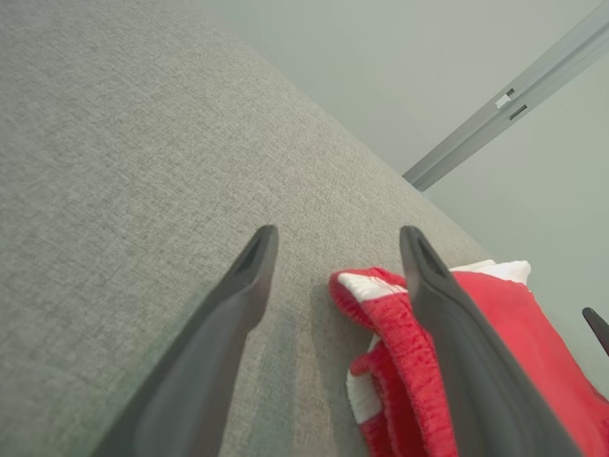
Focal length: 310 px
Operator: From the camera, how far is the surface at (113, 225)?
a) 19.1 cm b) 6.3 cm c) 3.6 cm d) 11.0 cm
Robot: d) 11.0 cm
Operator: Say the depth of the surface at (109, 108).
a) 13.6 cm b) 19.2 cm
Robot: a) 13.6 cm
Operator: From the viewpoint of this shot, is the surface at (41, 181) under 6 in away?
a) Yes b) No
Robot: a) Yes
